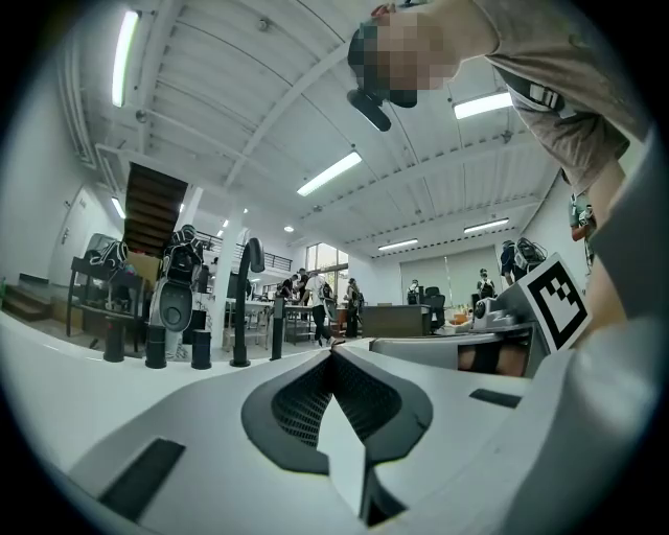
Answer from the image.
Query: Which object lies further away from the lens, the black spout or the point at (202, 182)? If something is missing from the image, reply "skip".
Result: The point at (202, 182)
